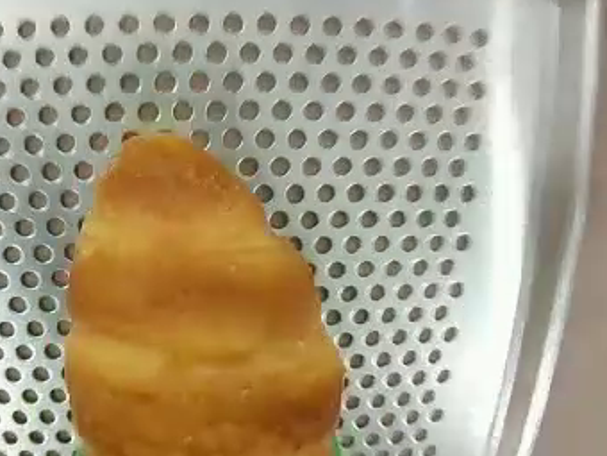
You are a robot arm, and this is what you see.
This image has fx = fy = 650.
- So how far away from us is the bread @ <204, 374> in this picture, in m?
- 0.103 m.
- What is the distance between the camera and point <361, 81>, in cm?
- 16.4 cm.
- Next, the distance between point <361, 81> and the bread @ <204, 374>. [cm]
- 9.2 cm.
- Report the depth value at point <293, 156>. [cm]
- 16.3 cm.
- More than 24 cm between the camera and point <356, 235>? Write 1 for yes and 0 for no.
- 0
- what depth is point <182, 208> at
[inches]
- 4.4 in.
